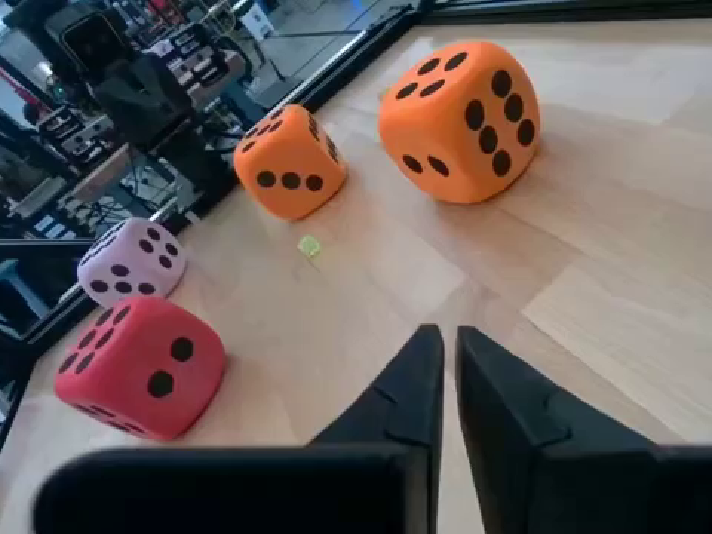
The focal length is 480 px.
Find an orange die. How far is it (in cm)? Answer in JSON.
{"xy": [460, 116], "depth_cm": 28.3}
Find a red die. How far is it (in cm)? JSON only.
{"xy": [144, 364], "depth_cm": 31.9}
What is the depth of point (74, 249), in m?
0.629
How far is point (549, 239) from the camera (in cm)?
27.1
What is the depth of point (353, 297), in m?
0.340
